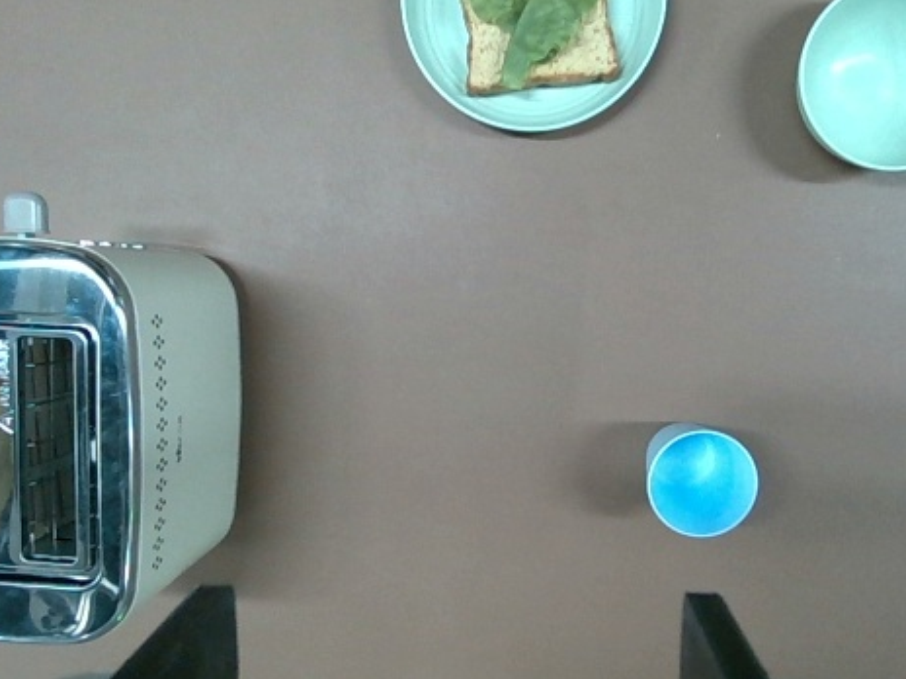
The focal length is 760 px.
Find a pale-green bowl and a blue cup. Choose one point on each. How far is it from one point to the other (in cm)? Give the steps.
Pale-green bowl: at (899, 57), depth: about 56.4 cm
Blue cup: at (700, 471), depth: about 59.1 cm
Gap across the image: about 34.6 cm
Depth gap = 59.1 - 56.4 = 2.7 cm
Total distance = sqrt(gap across the image^2 + depth gap^2) = sqrt(34.6^2 + 2.7^2) = 34.7 cm
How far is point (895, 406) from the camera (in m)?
0.603
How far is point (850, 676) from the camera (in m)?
0.626
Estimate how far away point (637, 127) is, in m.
0.592
